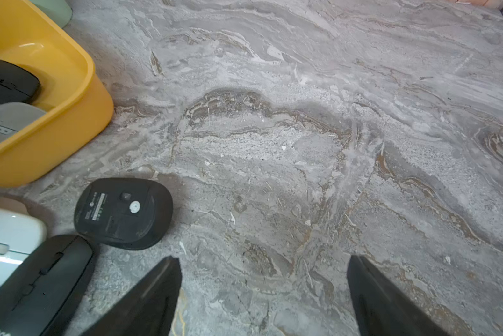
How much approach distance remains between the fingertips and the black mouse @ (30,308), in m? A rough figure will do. The black mouse @ (30,308): 0.03 m.
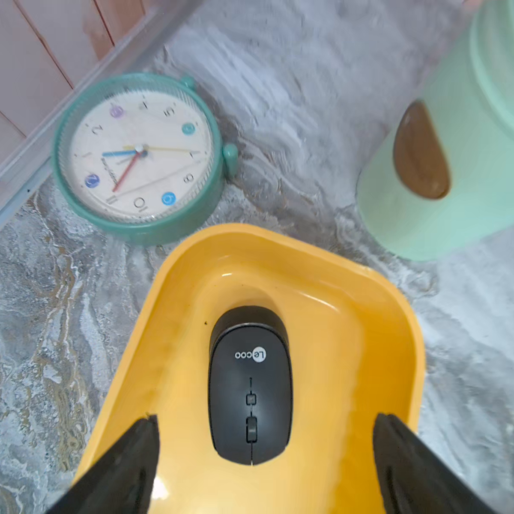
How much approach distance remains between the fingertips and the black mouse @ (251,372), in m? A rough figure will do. The black mouse @ (251,372): 0.08 m.
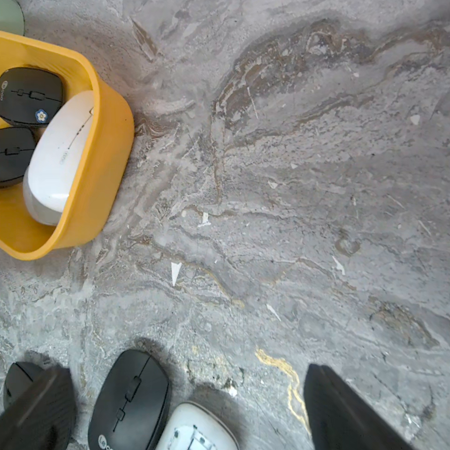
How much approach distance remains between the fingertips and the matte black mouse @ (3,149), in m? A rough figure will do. The matte black mouse @ (3,149): 0.26 m.
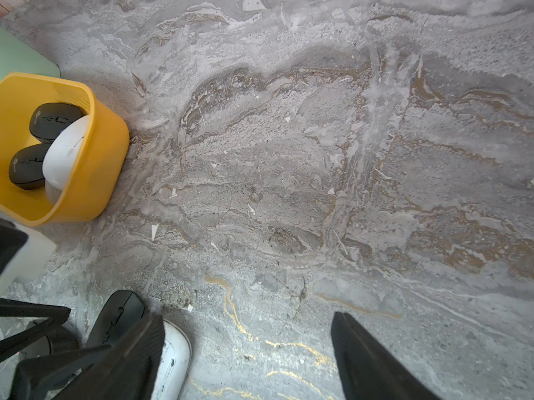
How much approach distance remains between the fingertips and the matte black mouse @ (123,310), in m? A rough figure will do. The matte black mouse @ (123,310): 0.10 m.
